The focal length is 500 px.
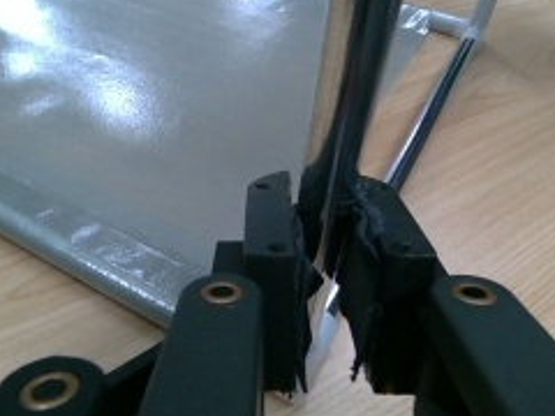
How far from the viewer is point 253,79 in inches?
10.28

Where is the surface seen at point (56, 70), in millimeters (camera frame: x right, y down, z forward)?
(-111, -69, 249)

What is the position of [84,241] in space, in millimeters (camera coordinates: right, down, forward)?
(-69, 12, 178)

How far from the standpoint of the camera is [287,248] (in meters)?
0.080

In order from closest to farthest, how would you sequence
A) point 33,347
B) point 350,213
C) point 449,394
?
point 449,394 < point 350,213 < point 33,347

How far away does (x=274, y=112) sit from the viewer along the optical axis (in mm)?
243

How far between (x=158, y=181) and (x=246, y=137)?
0.047 m

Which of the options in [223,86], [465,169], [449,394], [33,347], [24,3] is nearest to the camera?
[449,394]

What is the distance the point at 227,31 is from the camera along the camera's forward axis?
0.962 feet

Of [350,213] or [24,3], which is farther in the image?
[24,3]

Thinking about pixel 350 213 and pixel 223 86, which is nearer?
pixel 350 213

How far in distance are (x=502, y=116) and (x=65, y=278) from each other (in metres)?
0.220

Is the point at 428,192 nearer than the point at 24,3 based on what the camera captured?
Yes

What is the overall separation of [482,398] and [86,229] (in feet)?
0.510

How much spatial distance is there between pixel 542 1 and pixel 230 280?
0.395 m

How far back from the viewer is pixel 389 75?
276mm

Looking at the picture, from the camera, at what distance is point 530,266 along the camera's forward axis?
0.622 ft

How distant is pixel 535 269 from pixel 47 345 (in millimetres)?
172

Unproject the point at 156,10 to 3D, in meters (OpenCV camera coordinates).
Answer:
(-0.074, -0.120, 0.303)

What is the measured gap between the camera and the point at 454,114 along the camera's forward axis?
0.256 meters

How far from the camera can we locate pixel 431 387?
7.7cm

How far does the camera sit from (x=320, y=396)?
14.9cm
